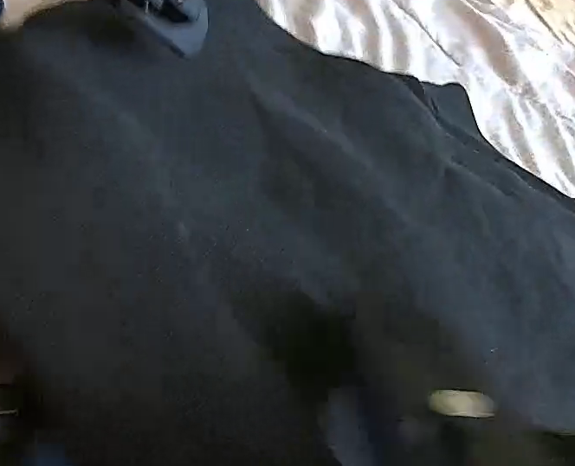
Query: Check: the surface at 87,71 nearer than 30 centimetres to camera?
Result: Yes
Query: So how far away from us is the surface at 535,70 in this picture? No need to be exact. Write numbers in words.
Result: Thirty-nine centimetres
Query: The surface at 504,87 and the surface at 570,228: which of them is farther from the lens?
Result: The surface at 504,87
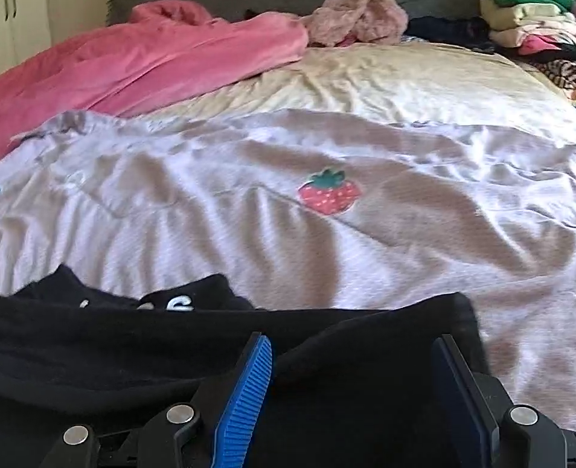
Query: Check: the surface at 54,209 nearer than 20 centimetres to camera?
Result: No
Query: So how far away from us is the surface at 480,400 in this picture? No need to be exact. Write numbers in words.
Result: Seven centimetres
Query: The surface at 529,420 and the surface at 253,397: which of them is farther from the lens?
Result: The surface at 253,397
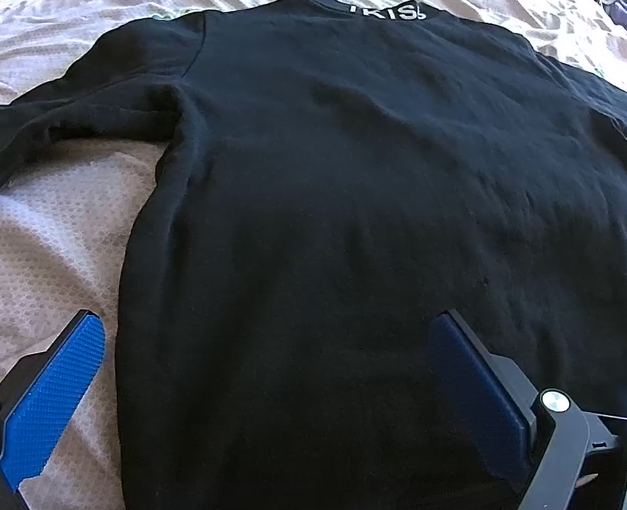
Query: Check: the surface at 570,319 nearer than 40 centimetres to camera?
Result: Yes
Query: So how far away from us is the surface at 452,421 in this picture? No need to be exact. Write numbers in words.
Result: Eighteen centimetres
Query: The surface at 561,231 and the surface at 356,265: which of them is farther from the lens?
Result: The surface at 561,231
